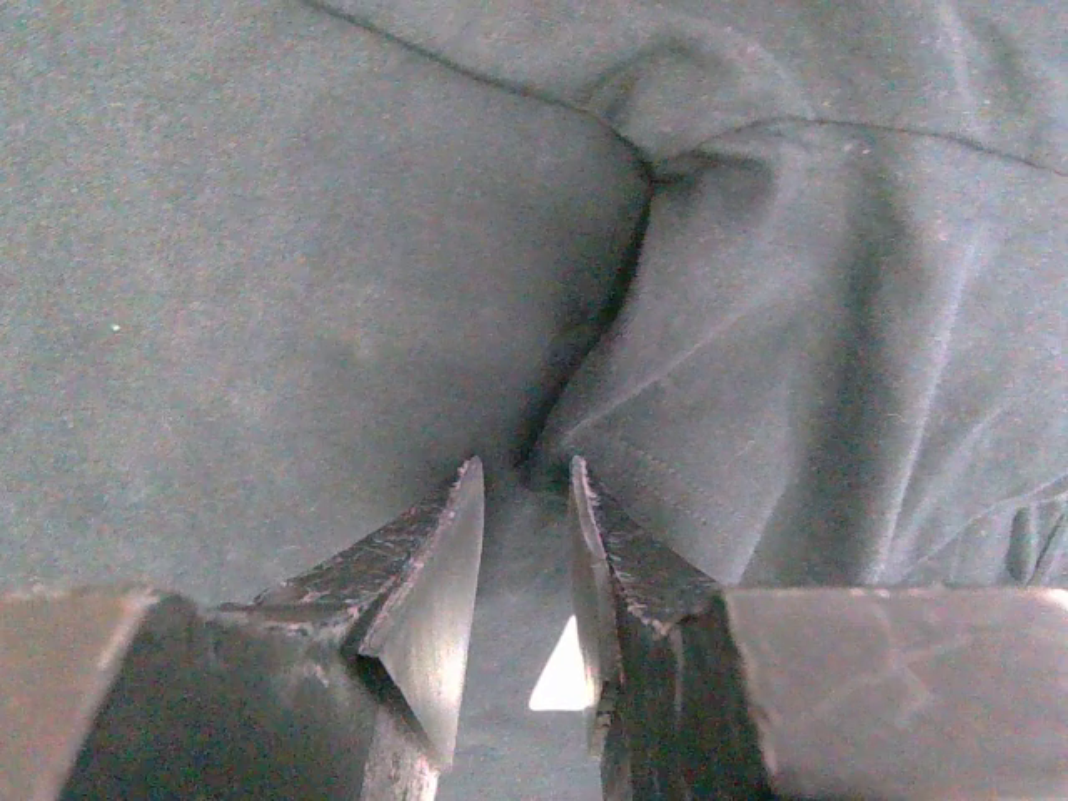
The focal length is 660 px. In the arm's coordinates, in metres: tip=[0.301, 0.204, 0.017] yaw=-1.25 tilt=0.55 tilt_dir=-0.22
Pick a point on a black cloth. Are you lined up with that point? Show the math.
Black cloth: pixel (728, 251)
Spot straight below the gripper: (517, 466)
Offset right in the image ≈ 0.045 m
Offset up in the image ≈ 0.048 m
Image right, in the arm's axes = (cos(yaw), sin(yaw)) = (cos(-1.25), sin(-1.25)) = (0.315, -0.949)
Image up, in the arm's axes = (-sin(yaw), cos(yaw)) = (0.949, 0.315)
Move = offset right × image right + offset up × image up = 0.045 × (0.315, -0.949) + 0.048 × (0.949, 0.315) = (0.060, -0.028) m
Goal = tip + move = (0.301, 0.204) + (0.060, -0.028) = (0.361, 0.176) m
Distance to move = √(0.060² + (-0.028)²) = 0.066 m
Lined up (within 0.02 m)? 0.066 ≥ 0.02, so no
